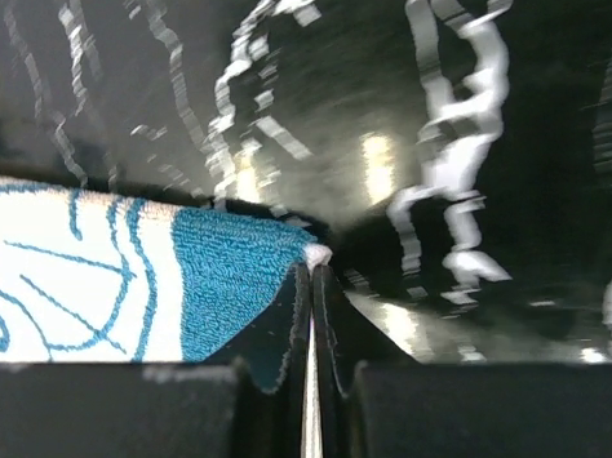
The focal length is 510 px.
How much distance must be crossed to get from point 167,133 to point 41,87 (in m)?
0.061

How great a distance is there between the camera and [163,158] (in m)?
0.169

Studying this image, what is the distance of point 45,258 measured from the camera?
0.624 feet

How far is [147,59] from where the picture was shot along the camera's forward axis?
158 millimetres

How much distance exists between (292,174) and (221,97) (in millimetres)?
32

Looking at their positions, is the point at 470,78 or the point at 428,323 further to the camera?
the point at 428,323

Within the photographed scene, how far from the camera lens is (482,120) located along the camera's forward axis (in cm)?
11.7

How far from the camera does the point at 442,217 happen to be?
0.130 m

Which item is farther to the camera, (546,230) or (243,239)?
(243,239)

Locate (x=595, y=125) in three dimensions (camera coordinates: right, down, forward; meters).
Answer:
(0.063, -0.022, 0.106)

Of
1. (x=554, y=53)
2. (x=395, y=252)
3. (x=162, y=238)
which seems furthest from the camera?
(x=162, y=238)

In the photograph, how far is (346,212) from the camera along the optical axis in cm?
14.3

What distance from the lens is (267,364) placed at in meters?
0.078

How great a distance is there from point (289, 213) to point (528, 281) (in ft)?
0.225

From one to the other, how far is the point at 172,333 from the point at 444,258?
0.098 meters

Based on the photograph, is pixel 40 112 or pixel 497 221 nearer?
pixel 497 221

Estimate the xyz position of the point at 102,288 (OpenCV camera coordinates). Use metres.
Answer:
(-0.072, 0.021, 0.182)

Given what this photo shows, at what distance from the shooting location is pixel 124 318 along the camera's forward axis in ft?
0.604

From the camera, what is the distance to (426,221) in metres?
0.132

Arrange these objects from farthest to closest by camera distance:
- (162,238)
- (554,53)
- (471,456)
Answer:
(162,238)
(554,53)
(471,456)

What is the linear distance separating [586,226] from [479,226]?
0.95 inches

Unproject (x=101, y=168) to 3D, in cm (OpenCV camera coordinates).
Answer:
(-7.5, -2.2, 18.5)

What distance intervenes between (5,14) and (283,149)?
0.399 feet
